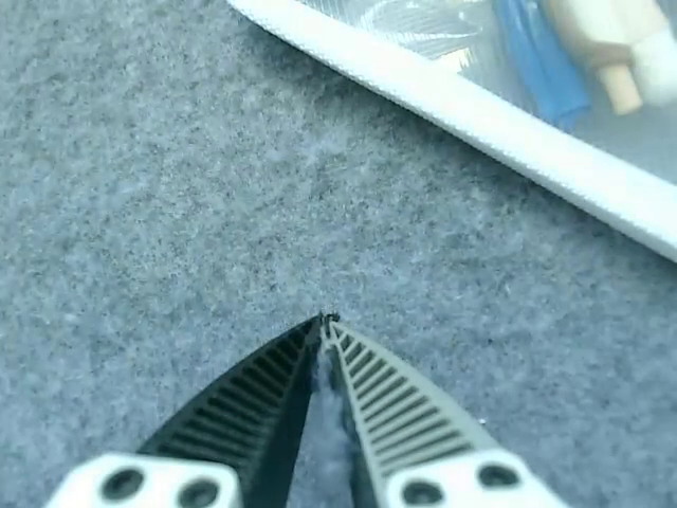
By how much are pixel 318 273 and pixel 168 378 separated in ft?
0.191

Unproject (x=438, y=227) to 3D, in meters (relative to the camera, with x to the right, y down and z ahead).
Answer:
(0.028, -0.008, 0.134)

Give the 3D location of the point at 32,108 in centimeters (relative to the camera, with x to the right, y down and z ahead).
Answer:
(-10.9, -5.2, 17.1)

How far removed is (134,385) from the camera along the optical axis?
0.500 ft

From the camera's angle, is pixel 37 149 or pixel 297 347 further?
pixel 37 149

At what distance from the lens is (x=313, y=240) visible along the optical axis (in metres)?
0.142

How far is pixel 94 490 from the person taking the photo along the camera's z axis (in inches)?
2.76

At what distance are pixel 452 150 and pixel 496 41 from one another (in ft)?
0.107

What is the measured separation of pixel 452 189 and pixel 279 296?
0.059 metres

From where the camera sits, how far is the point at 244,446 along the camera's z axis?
3.33 inches

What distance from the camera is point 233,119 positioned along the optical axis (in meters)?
0.151

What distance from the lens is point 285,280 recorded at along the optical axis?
14.3cm

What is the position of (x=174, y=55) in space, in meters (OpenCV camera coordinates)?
(-0.054, -0.066, 0.158)

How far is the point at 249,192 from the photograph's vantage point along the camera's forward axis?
0.487 ft

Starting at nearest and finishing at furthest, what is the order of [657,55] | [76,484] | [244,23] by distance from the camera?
[76,484] → [657,55] → [244,23]

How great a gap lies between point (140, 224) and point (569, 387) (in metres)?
0.136

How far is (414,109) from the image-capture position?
13.0 cm

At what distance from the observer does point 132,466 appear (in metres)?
0.075

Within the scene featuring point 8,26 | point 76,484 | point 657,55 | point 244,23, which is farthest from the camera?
point 8,26

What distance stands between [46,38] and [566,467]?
8.48 inches

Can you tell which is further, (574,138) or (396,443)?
(574,138)

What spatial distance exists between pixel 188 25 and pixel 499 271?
12.6cm

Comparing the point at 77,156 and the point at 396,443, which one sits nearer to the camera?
the point at 396,443
